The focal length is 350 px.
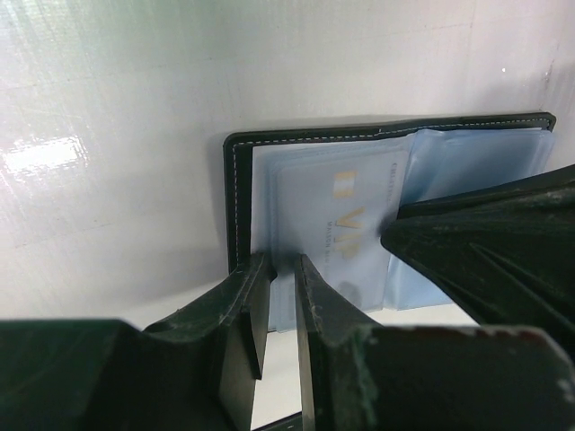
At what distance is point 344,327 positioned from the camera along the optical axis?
72 mm

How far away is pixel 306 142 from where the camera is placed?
0.456ft

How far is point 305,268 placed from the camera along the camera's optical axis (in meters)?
0.118

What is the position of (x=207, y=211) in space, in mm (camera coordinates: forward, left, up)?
(147, 33, 4)

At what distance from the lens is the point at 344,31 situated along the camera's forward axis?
4.96 inches

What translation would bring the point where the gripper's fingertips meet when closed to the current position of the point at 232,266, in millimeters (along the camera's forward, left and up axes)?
(15, 20, -5)

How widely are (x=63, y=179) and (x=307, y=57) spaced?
9.7 centimetres

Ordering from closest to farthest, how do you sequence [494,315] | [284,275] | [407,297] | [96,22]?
[96,22] < [494,315] < [284,275] < [407,297]

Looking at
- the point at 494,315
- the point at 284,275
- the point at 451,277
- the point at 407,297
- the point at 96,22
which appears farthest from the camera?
the point at 407,297

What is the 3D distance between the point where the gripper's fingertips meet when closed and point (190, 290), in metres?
0.046

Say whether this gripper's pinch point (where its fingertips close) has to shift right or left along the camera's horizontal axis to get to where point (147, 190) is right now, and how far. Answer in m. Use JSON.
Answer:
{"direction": "left", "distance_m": 0.048}

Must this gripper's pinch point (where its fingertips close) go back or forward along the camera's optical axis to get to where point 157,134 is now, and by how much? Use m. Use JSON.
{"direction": "back", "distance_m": 0.024}

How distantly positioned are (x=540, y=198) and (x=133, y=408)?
0.145 meters

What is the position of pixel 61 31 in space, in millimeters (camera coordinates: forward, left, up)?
(102, 66, 56)

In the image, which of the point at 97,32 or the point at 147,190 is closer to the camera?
the point at 97,32

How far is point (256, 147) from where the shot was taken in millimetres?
135

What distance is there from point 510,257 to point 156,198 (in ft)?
0.434

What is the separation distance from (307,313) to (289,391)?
0.176m

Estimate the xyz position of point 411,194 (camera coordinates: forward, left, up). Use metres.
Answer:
(0.169, -0.061, 0.013)

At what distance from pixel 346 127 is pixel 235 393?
0.108 meters

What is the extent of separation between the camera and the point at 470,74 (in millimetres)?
150

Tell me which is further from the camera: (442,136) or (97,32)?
(442,136)

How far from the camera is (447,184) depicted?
172 mm

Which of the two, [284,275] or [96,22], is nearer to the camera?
[96,22]

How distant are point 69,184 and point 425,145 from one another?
14.4 centimetres

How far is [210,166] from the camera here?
13.7cm

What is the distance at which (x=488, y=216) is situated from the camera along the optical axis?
0.138 m
